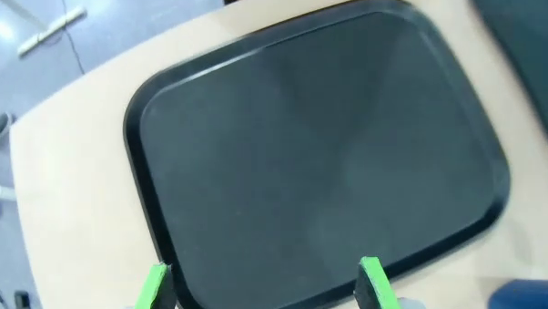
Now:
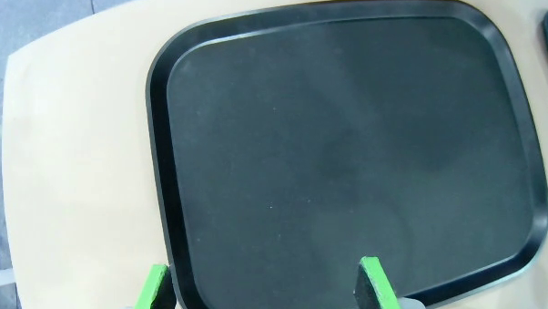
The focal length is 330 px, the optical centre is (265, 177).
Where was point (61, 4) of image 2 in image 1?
[50, 67]
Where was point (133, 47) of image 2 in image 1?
[110, 104]
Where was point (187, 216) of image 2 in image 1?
[174, 233]
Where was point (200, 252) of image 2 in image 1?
[188, 261]
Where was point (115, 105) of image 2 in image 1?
[103, 154]
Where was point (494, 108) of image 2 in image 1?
[431, 84]
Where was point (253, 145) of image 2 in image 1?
[216, 165]
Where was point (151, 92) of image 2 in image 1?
[128, 140]
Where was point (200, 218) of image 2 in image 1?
[184, 233]
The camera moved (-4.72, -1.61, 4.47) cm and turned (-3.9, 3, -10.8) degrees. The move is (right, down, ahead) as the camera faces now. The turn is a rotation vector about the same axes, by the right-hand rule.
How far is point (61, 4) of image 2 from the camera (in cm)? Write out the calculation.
Match in image 1: (50, 67)
Lens distortion: too large to triangulate
Estimated depth: about 125.1 cm
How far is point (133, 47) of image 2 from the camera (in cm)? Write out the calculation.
Match in image 1: (110, 104)
Lens distortion: too large to triangulate
Estimated depth: about 27.2 cm
